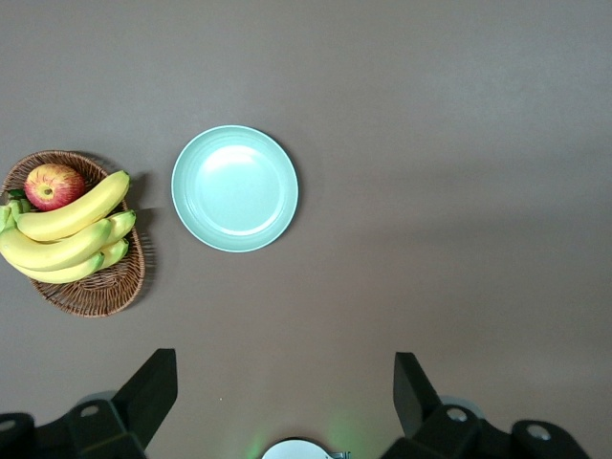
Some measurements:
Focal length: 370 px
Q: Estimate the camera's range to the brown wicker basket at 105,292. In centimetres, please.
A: It's 64.1 centimetres away.
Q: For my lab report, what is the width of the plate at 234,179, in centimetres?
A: Somewhere near 19.8 centimetres.
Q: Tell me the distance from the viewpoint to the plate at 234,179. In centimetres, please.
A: About 59.4 centimetres from the camera.
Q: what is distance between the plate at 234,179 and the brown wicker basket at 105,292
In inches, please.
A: Approximately 12.0 inches.
